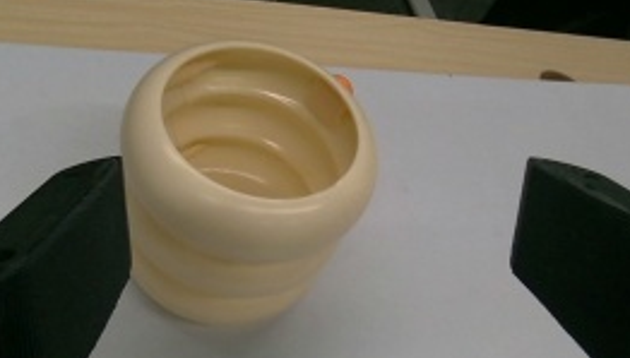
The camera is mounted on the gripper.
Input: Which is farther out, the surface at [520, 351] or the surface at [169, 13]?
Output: the surface at [169, 13]
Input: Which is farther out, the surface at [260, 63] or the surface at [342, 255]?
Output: the surface at [342, 255]
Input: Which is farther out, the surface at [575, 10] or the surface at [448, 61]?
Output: the surface at [575, 10]
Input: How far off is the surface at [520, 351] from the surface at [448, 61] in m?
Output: approx. 0.270m
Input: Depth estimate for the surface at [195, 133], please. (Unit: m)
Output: approx. 0.256m
